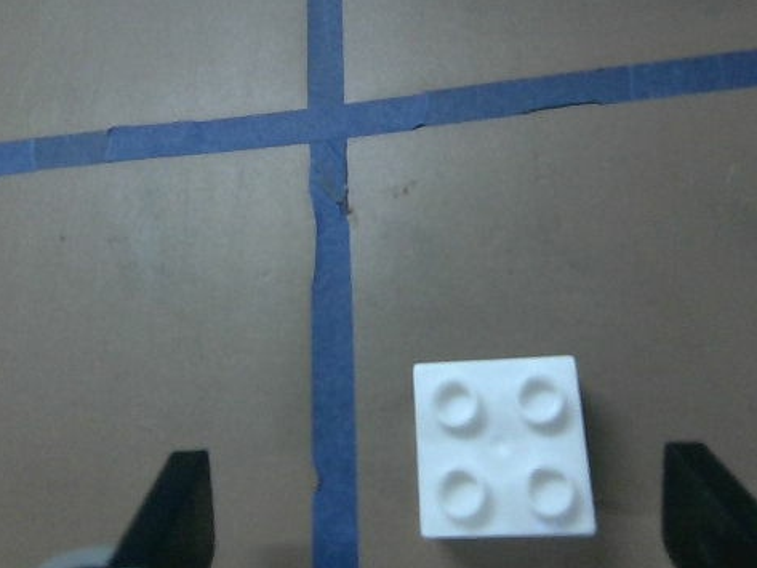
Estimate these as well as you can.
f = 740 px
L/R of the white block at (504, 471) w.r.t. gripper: right
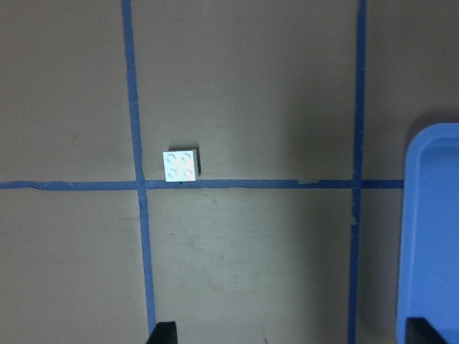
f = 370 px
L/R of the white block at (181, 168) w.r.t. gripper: left
